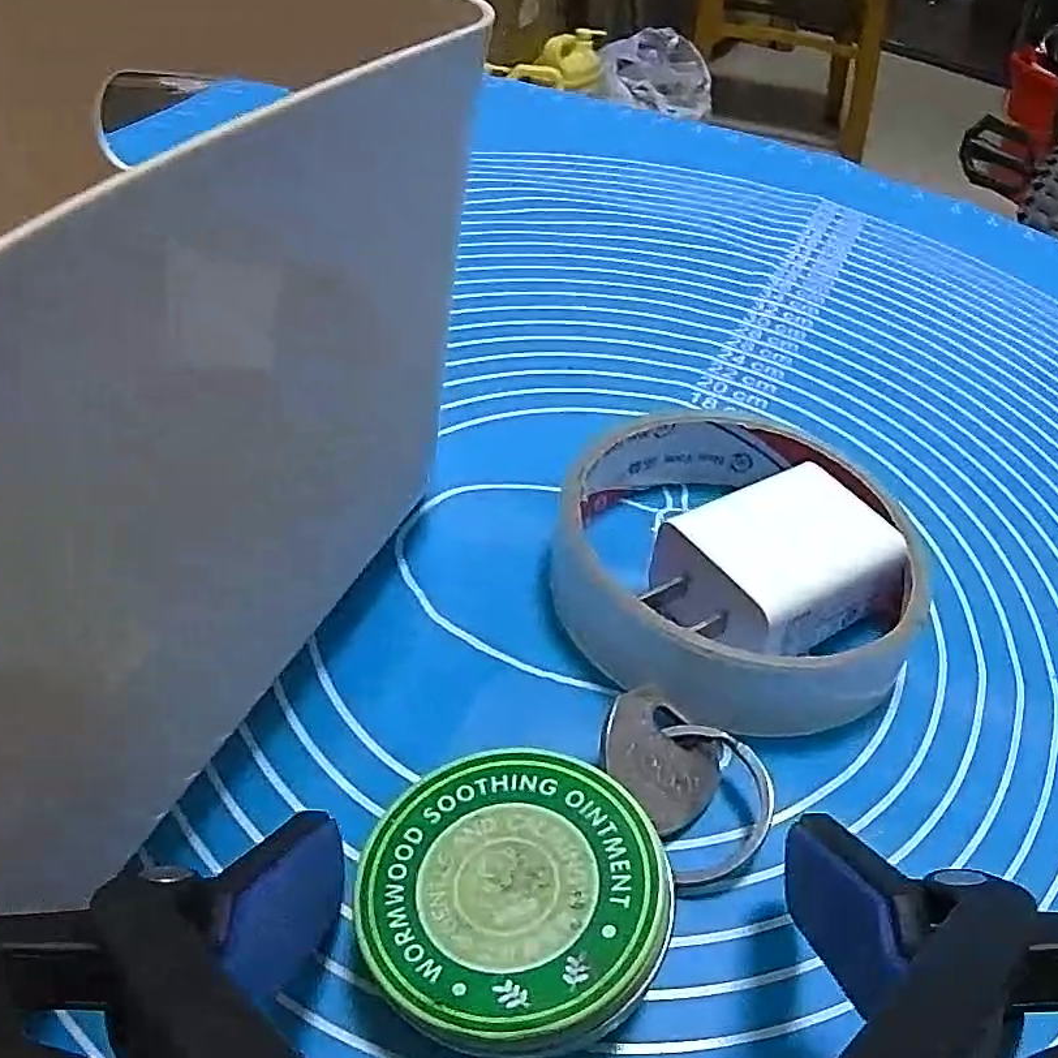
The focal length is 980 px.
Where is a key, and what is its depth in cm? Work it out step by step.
Pixel: (669, 777)
Opposite edges: (614, 704), (702, 810)
Span in the image = √((702 − 614)² + (810 − 704)²) = 138 px
Actual span ≈ 2.7 cm
Depth = focal length × actual span / span in the image = 980 × 2.7 / 138 = 19.2 cm
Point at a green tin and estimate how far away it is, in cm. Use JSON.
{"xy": [517, 884], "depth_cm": 14.8}
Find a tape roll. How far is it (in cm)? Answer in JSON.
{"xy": [749, 695], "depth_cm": 19.4}
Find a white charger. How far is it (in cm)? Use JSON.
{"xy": [785, 559], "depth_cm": 20.7}
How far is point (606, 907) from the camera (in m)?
0.14
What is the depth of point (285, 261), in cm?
12.7
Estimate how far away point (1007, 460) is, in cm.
28.7
